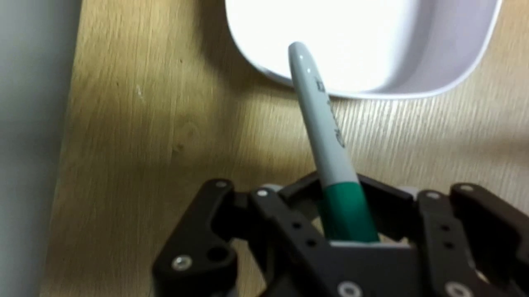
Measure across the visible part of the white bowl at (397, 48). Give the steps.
True size ≈ 15.7 cm
Edge pixels: (239, 49), (485, 49)
Size in the image = 485 - 239 = 246 px
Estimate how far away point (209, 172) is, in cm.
25.3
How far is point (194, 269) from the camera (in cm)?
8.2
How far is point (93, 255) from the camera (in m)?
0.252
